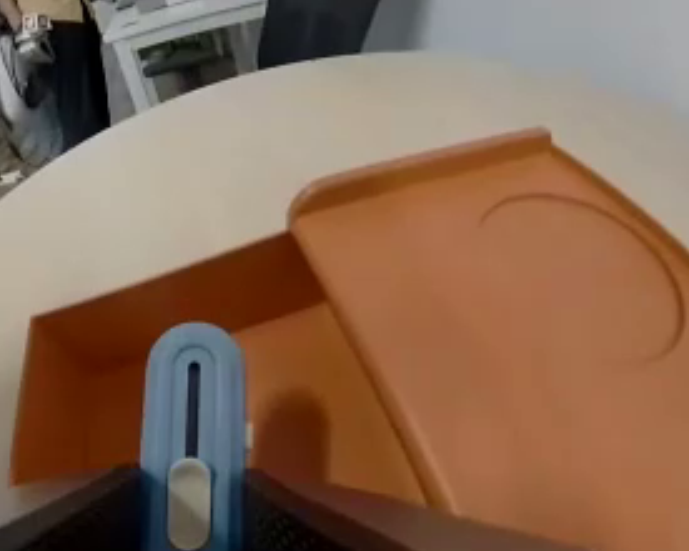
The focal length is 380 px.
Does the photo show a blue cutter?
Yep

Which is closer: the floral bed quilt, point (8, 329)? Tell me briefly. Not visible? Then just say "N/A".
N/A

